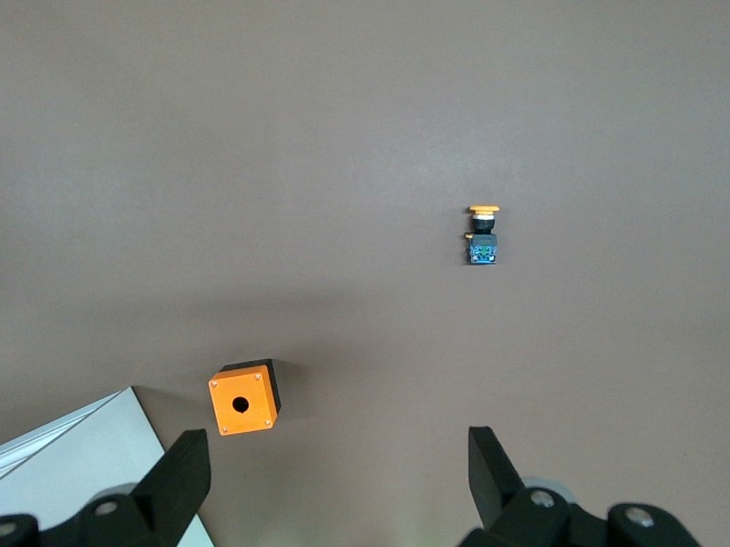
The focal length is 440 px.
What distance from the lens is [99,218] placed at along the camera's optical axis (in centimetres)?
60.9

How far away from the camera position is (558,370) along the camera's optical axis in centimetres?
63.1

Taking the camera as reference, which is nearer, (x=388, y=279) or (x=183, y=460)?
(x=183, y=460)

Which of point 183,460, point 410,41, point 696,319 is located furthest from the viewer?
point 696,319

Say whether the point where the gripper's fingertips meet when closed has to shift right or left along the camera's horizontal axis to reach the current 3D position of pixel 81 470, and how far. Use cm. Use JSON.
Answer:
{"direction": "left", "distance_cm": 30.6}

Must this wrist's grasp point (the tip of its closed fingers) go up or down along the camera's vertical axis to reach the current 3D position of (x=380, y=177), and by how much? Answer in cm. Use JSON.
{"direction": "up", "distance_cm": 19.3}

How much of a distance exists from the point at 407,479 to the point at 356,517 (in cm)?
10.0

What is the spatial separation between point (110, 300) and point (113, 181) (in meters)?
0.167

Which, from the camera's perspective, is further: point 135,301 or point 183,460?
point 135,301

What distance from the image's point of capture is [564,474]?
2.140ft

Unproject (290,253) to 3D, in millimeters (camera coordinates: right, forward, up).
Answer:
(-107, 613, 30)

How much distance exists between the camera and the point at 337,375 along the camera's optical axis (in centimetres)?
63.5

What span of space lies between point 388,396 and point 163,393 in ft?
1.075

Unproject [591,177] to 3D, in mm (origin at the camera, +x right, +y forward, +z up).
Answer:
(304, 595, 133)

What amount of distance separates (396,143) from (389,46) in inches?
4.89

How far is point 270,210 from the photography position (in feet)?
1.987

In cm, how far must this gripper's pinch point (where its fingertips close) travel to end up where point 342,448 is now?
52.5

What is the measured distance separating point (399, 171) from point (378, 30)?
7.24 inches

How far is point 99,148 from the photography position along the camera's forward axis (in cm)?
59.7

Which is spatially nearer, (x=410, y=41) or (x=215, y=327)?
(x=410, y=41)

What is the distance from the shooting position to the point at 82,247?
0.614m

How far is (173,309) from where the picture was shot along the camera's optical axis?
62.5 centimetres

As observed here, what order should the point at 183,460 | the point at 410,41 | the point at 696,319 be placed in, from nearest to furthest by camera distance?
the point at 183,460 → the point at 410,41 → the point at 696,319

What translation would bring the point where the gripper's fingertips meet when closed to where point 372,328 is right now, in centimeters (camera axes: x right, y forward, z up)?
(1.8, 46.2, -1.6)

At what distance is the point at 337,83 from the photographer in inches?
22.91

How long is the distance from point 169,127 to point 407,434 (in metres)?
0.546

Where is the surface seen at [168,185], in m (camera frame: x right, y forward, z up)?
(-0.273, 0.602, 0.124)
